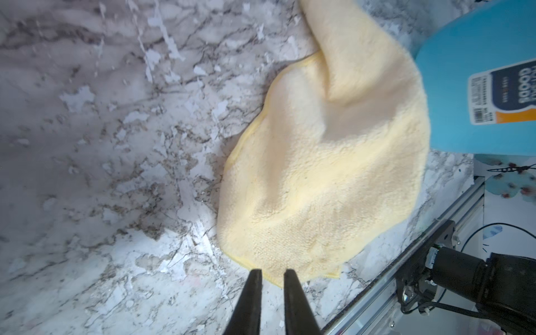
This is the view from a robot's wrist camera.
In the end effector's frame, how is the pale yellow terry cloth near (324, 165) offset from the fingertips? right 4.1 cm, then up 2.7 cm, then forward 6.6 cm
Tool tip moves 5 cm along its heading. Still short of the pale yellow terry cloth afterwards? yep
